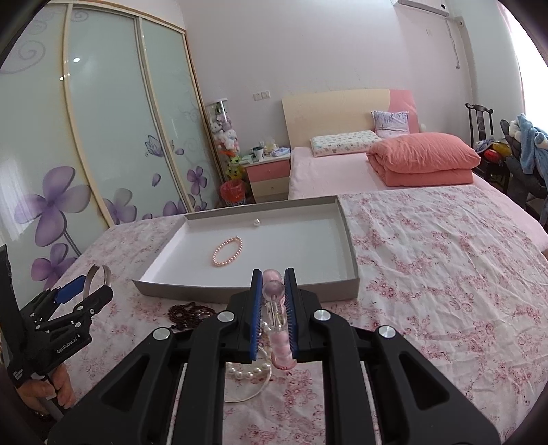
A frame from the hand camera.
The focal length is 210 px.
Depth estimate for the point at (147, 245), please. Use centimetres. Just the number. 42.5
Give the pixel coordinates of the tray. (262, 262)
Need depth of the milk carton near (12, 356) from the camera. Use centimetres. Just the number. not found
